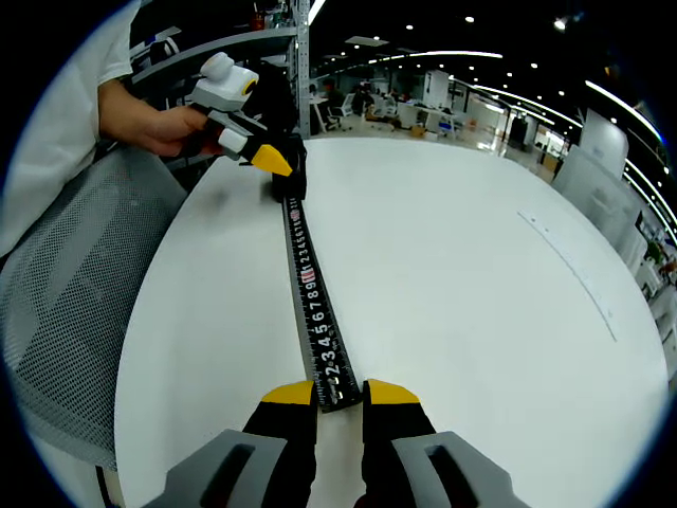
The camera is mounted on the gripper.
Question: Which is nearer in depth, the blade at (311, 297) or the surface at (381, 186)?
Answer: blade at (311, 297)

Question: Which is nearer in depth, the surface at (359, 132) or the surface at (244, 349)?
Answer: surface at (244, 349)

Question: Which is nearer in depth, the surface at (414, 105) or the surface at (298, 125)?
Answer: surface at (298, 125)

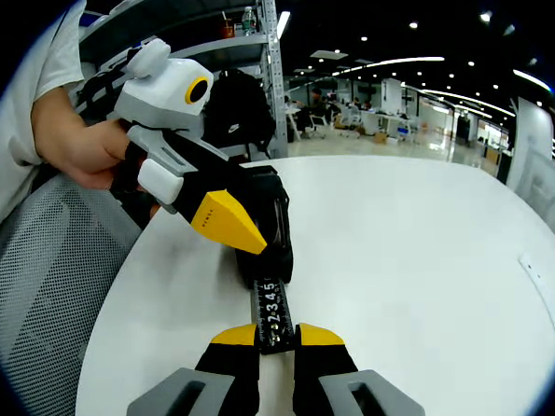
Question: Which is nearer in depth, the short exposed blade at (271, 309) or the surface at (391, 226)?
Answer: short exposed blade at (271, 309)

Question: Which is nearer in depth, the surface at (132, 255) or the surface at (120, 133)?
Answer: surface at (120, 133)

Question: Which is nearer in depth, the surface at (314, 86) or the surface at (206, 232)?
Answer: surface at (206, 232)

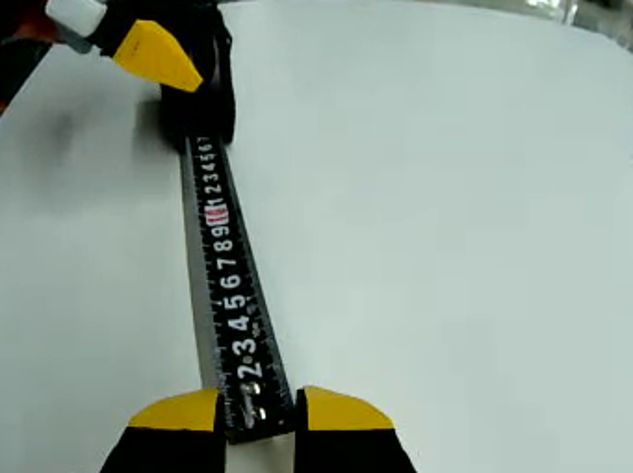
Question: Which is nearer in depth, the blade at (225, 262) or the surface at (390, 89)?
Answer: blade at (225, 262)

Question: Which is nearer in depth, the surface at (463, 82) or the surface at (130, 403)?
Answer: surface at (130, 403)

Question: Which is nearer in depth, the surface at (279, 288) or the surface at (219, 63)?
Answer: surface at (279, 288)

